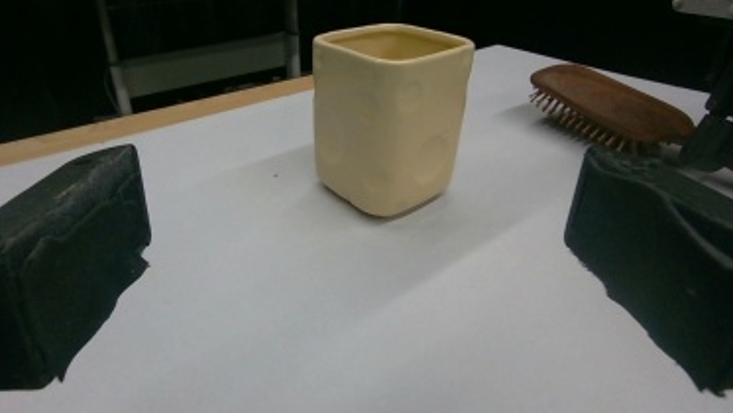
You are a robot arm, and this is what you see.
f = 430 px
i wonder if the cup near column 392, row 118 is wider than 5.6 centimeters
yes
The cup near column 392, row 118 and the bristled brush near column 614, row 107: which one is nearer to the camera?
the cup
